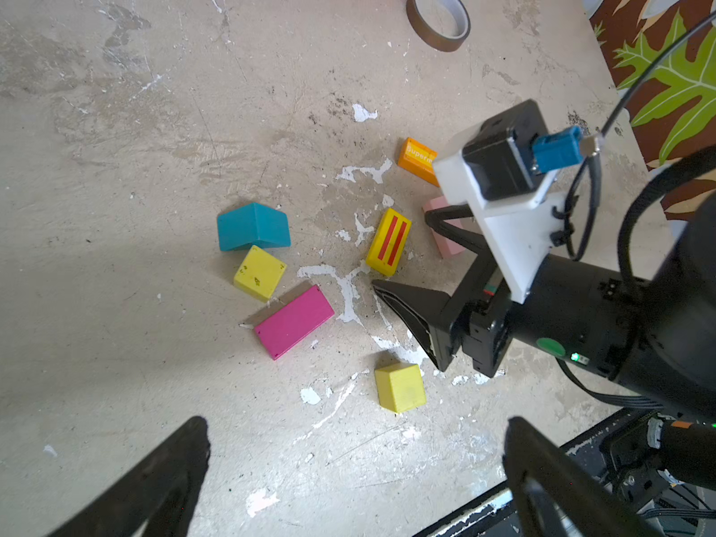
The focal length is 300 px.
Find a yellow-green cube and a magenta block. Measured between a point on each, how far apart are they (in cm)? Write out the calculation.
Yellow-green cube: pixel (257, 276), depth ≈ 22.6 cm
Magenta block: pixel (287, 327), depth ≈ 24.0 cm
Offset in the image plane ≈ 4.3 cm
Depth offset = 24.0 − 22.6 = 1.4 cm
Distance = √(offset in the image plane² + depth offset²) = √(4.3² + 1.4²) = 4.5 cm
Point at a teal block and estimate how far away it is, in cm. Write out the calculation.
Location: (255, 224)
Edges: (217, 228), (288, 223)
Size in the image = √((288 − 217)² + (228 − 223)²) = 71 px
True size ≈ 5.7 cm
Depth = focal length × true size / size in the image = 300 × 5.7 / 71 = 24.1 cm
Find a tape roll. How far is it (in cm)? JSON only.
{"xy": [445, 43], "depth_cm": 39.4}
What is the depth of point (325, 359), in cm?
26.1
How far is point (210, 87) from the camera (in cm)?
27.6
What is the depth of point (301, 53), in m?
0.321
